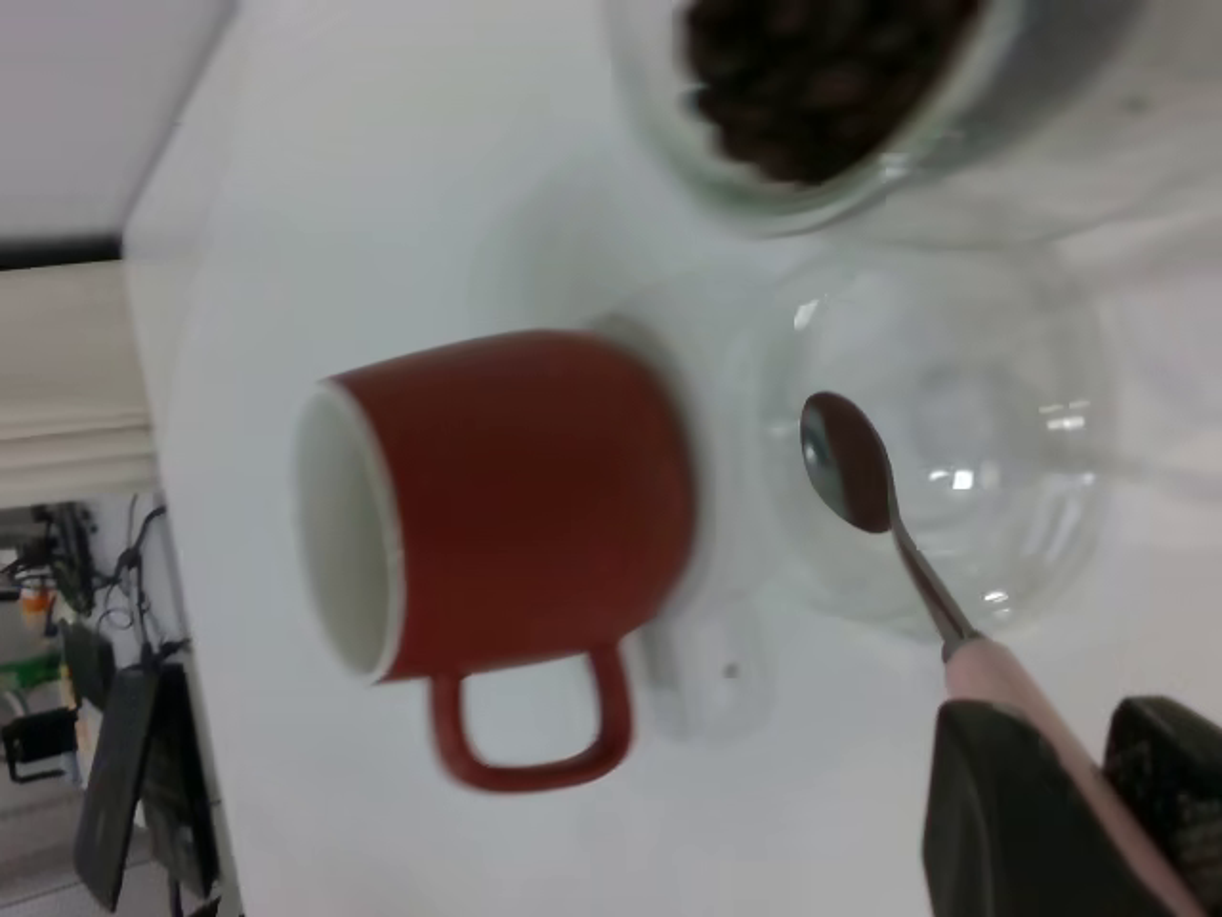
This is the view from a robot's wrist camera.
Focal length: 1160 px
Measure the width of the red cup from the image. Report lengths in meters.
0.107
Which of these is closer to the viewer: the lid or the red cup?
lid
